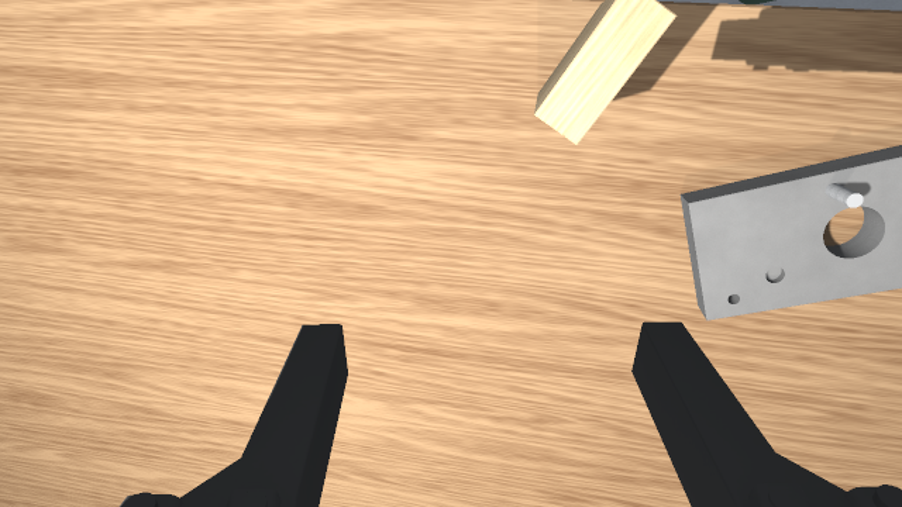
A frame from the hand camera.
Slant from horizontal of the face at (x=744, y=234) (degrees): 0
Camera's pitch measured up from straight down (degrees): 23
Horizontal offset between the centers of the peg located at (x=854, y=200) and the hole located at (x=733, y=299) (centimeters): 11.1
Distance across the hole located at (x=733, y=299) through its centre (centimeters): 1.0
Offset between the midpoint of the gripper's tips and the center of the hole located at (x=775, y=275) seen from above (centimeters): 23.3
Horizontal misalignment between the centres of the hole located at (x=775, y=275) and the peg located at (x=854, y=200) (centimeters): 7.8
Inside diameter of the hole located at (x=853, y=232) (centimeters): 4.3
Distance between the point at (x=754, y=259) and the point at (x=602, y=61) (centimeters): 25.0
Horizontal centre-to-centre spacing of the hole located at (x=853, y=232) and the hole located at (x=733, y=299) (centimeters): 10.0
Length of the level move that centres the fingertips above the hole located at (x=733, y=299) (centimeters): 22.4
